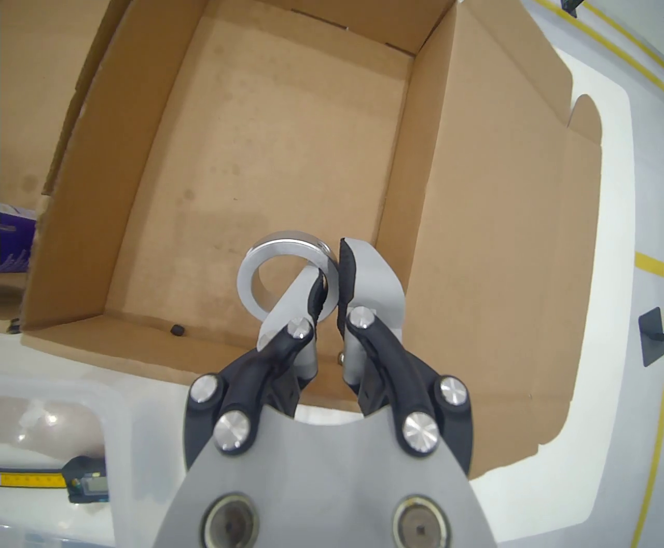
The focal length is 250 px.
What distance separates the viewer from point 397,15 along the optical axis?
205mm

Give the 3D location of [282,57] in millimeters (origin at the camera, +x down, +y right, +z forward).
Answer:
(-185, -43, 216)

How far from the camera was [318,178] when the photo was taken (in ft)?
0.713

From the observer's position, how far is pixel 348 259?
0.111 meters

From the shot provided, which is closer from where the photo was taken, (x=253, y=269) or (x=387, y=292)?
(x=387, y=292)

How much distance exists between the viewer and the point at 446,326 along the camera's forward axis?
170mm

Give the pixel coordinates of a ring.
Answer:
[283, 242]

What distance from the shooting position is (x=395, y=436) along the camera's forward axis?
57mm

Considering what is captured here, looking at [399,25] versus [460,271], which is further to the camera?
[399,25]

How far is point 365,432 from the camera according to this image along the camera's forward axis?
0.191 feet

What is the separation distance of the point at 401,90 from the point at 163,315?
292mm

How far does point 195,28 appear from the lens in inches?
8.01

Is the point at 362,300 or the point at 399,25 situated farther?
the point at 399,25

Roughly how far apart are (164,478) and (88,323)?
5.34 inches

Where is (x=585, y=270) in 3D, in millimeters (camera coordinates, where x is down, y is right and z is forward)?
(9, 287, 264)

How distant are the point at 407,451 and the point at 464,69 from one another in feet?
0.779

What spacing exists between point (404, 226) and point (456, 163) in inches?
2.22

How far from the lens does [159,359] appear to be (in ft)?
0.452
